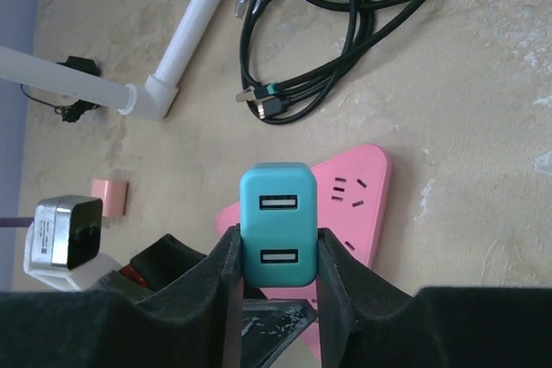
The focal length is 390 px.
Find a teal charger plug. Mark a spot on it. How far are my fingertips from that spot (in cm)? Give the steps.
Where the fingertips would meet: at (282, 235), depth ≈ 14.8 cm
Teal charger plug: at (278, 185), depth ≈ 12.7 cm
Ahead = object depth - fingertip depth = 12.7 - 14.8 = -2.1 cm
Right of the fingertips ≈ -0.1 cm
Down from the fingertips ≈ -2.0 cm
Straight-line distance = sqrt(ahead^2 + right^2 + down^2) = sqrt((-2.1)^2 + (-0.1)^2 + (-2.0)^2) = 2.9 cm
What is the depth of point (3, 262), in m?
0.64
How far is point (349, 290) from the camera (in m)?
0.08
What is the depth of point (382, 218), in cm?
26.0
